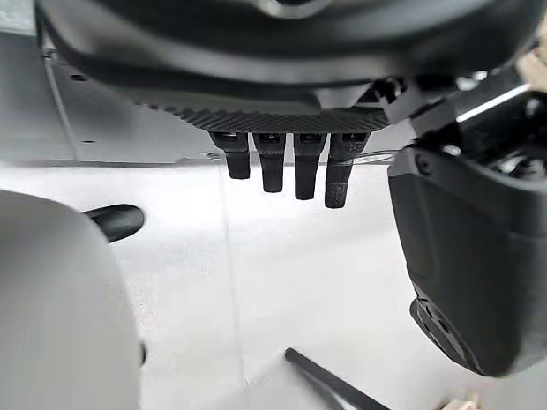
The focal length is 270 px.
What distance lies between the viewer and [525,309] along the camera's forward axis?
0.063 meters

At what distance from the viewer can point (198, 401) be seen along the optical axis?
54.5 cm

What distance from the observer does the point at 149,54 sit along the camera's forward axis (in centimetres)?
5.1

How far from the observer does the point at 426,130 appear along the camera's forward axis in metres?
0.060

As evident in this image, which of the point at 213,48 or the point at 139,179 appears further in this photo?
the point at 139,179

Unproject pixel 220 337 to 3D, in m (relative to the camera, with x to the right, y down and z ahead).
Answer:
(-0.121, 0.302, 0.611)

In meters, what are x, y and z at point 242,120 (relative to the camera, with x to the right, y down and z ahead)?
(-0.008, -0.023, 0.075)

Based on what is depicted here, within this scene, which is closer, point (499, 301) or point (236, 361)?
point (499, 301)

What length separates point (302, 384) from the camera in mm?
690

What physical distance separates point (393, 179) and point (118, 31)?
0.067 metres

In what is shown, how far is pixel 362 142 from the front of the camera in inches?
4.31

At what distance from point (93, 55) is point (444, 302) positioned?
0.106 m

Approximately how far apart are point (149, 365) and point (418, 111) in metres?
0.627

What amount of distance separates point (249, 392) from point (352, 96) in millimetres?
715

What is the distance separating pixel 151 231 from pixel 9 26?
1.684ft

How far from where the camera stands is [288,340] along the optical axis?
71.2cm

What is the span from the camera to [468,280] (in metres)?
0.068

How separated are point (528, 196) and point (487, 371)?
6.5cm

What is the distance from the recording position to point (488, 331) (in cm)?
7.3

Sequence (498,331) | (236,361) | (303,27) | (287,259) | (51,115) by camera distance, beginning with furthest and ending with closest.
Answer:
1. (287,259)
2. (236,361)
3. (51,115)
4. (498,331)
5. (303,27)

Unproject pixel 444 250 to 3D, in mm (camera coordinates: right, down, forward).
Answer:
(43, 12, 66)

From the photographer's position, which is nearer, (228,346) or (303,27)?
(303,27)

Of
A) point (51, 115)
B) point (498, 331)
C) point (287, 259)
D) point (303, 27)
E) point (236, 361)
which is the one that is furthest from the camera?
point (287, 259)
